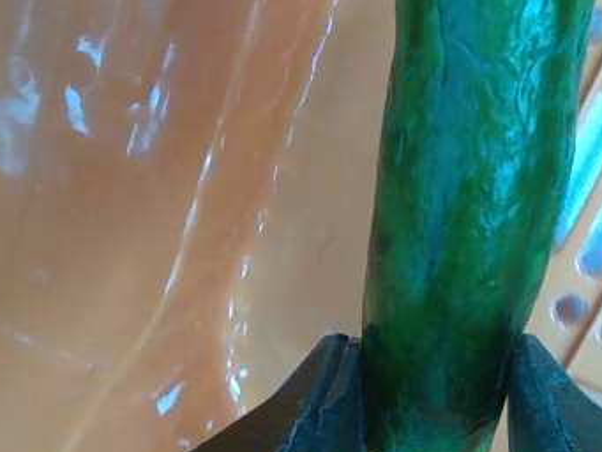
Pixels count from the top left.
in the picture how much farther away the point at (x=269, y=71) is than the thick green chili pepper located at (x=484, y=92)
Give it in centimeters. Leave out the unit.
14
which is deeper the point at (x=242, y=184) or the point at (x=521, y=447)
point at (x=242, y=184)
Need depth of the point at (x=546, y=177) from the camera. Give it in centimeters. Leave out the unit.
10
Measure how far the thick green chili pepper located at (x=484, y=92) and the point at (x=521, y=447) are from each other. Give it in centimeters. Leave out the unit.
6
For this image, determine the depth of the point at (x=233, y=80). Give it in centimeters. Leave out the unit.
23
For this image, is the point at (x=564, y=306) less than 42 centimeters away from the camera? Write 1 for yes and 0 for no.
1
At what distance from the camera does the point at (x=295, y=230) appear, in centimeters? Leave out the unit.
24
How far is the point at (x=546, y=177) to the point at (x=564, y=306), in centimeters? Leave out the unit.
13
